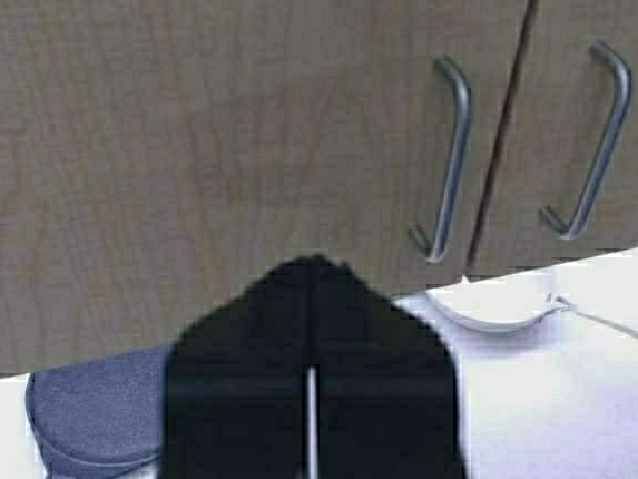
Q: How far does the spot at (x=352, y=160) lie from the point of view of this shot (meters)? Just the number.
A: 0.343
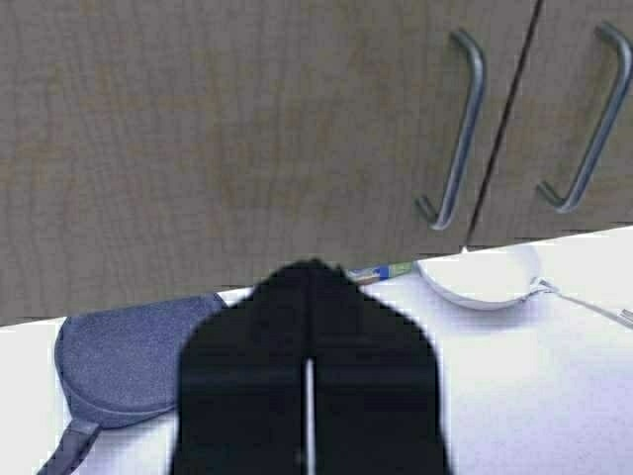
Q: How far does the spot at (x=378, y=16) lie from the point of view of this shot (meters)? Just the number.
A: 0.285
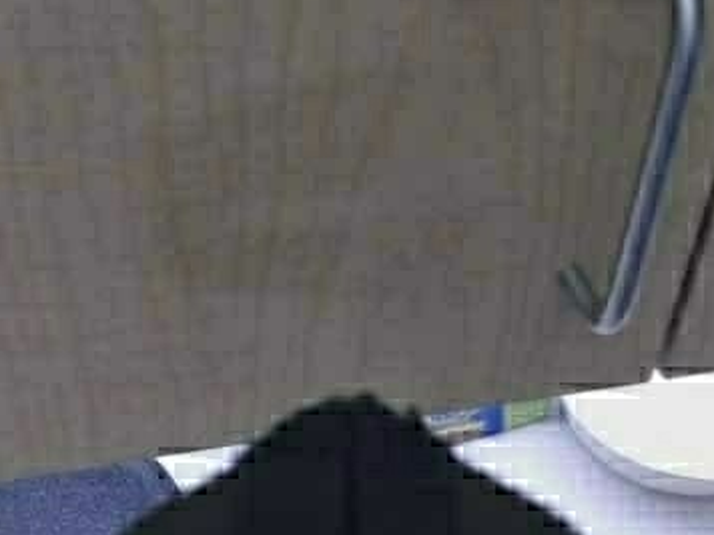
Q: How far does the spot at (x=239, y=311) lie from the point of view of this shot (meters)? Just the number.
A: 0.355
